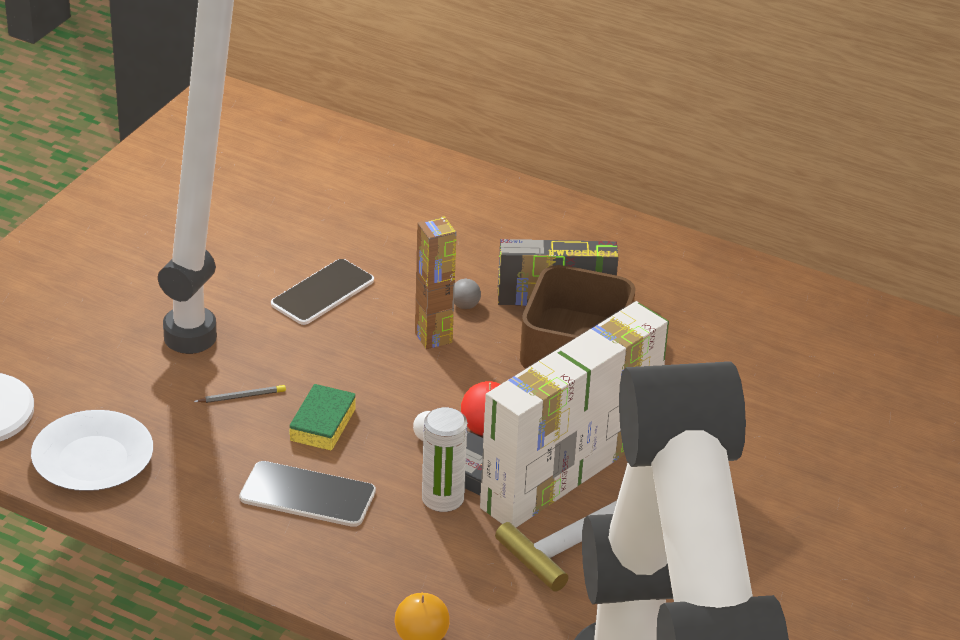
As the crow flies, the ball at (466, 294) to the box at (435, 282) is 0.12 m.
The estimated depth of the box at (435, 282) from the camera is 2.99 m.
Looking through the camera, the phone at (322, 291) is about 3.14 m away.
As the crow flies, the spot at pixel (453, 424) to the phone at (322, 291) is 0.48 m.
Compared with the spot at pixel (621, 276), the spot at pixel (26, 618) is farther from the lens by 0.49 m.
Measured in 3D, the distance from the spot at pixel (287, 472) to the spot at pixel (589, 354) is 0.42 m.
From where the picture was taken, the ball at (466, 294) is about 3.10 m away.
